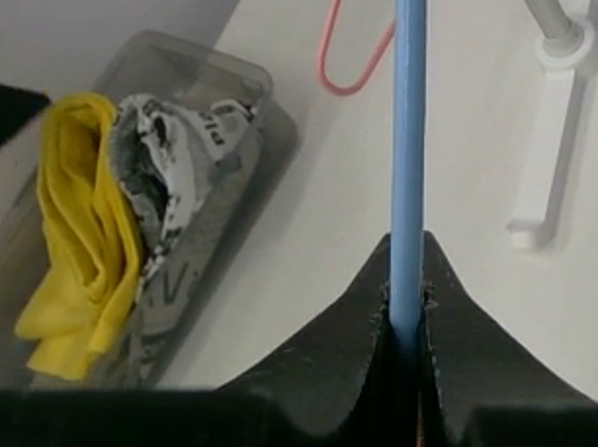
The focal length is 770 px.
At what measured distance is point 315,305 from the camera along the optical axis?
70.9 centimetres

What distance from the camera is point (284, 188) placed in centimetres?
80.1

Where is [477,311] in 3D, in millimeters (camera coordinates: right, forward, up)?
(24, 103, -12)

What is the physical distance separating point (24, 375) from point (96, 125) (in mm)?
342

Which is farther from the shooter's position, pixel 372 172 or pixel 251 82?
pixel 251 82

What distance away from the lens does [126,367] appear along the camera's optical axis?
2.496ft

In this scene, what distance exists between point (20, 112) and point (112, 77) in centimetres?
30.7

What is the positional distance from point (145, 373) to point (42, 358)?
0.15m

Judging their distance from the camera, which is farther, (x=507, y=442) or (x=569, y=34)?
(x=569, y=34)

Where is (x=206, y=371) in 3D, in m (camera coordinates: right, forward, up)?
(-0.084, 0.764, -0.138)

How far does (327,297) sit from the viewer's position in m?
0.70

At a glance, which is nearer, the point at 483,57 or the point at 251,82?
the point at 483,57

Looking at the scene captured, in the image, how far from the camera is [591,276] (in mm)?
547

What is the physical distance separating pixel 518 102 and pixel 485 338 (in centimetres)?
59.5

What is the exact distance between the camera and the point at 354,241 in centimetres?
71.1

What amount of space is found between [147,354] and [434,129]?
1.136ft

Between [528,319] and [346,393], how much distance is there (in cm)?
52.0

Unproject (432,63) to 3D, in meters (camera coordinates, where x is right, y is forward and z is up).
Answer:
(0.132, 0.736, 0.158)

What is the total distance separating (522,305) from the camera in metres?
0.57

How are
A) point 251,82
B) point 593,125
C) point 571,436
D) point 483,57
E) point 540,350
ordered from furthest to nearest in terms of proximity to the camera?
point 251,82
point 483,57
point 593,125
point 540,350
point 571,436

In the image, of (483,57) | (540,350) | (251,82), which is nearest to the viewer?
(540,350)

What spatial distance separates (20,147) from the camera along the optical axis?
949 millimetres

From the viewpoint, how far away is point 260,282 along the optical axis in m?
0.77
